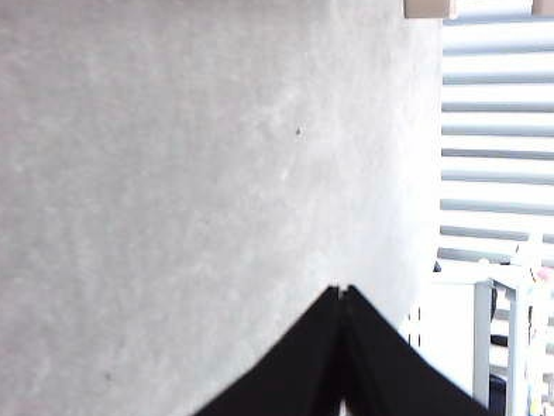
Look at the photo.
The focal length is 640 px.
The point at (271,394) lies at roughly 8.9 cm from the camera.
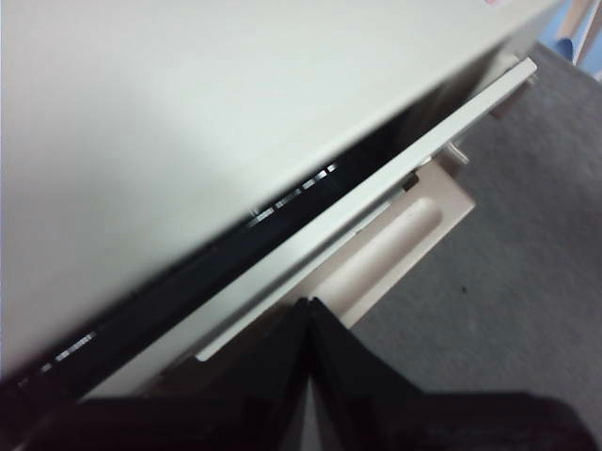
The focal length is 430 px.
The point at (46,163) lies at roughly 13.2 cm from the camera.
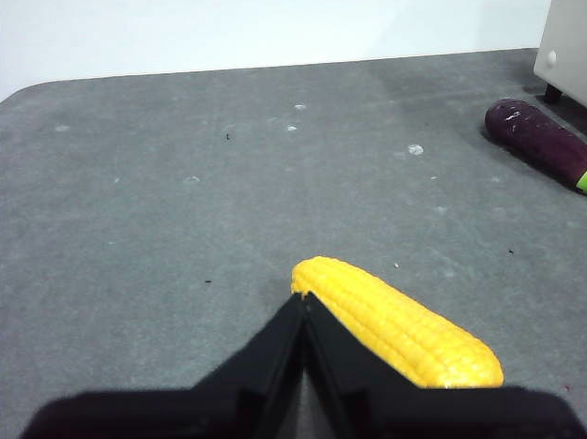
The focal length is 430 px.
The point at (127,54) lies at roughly 69.9 cm from the camera.
